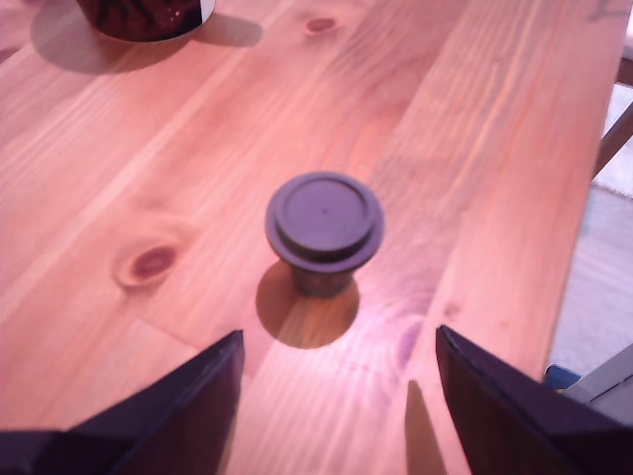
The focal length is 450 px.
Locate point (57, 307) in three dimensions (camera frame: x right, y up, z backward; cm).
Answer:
(-9.0, -2.4, -15.9)

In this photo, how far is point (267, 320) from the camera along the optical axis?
159mm

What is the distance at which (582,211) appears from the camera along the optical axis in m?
0.187

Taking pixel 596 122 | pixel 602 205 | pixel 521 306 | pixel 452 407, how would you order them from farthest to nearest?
pixel 602 205
pixel 596 122
pixel 521 306
pixel 452 407

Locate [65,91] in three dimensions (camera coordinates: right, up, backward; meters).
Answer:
(-0.117, 0.068, -0.212)

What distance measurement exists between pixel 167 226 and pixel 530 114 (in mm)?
172

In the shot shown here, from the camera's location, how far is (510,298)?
0.543 feet

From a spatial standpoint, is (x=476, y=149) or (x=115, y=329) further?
(x=476, y=149)

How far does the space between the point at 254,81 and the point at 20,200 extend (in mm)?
114

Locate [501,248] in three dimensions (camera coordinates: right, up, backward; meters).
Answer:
(0.072, -0.004, -0.176)

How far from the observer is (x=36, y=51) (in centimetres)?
22.6

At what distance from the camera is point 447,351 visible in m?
0.113

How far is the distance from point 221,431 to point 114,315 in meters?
0.072

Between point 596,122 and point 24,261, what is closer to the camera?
point 24,261

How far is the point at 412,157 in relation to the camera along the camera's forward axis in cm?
19.9

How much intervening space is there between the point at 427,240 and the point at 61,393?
13.8 cm

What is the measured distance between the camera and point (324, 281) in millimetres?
146

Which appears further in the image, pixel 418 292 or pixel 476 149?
pixel 476 149

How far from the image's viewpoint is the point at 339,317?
0.160m

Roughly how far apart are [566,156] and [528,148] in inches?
0.66

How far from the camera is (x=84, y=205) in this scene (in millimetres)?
181

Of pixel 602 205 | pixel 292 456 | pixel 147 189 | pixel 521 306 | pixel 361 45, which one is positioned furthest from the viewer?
pixel 602 205

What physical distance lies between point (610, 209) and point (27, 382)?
122.0cm
